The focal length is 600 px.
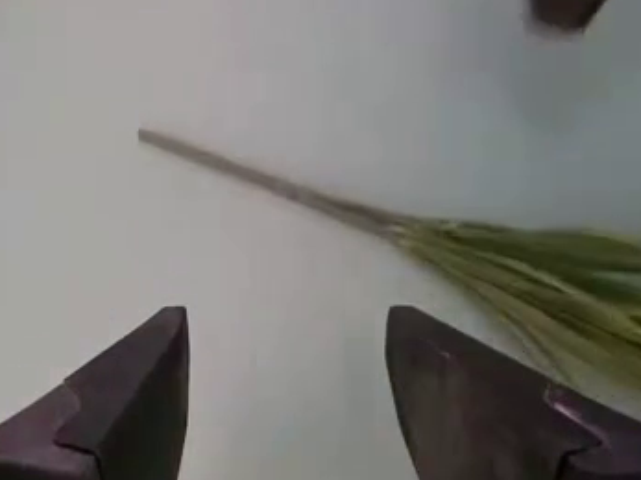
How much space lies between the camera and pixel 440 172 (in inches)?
10.22

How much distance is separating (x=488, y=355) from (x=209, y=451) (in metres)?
0.173

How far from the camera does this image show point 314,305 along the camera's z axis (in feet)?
0.810

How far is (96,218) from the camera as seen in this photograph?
256 millimetres

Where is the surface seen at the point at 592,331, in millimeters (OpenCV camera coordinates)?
(99, 34, 237)

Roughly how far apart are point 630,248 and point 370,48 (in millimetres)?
133

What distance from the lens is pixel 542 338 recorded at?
24.0 cm

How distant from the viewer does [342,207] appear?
25.6 cm

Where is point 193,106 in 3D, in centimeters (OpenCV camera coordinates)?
(-5.8, -6.1, 26.7)

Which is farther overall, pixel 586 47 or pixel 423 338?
pixel 586 47

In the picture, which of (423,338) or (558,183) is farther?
(558,183)

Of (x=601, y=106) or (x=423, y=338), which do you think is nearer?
(x=423, y=338)

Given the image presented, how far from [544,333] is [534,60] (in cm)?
11.7

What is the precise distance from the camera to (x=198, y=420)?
0.775ft

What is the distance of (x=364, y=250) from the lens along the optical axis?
0.252m

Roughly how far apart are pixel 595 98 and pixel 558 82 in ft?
0.052

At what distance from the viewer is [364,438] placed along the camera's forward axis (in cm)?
23.4

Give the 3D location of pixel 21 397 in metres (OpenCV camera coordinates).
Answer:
(-0.127, 0.067, 0.239)

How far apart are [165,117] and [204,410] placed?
0.130 m

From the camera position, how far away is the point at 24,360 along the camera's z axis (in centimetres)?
24.2

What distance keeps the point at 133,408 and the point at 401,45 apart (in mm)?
239
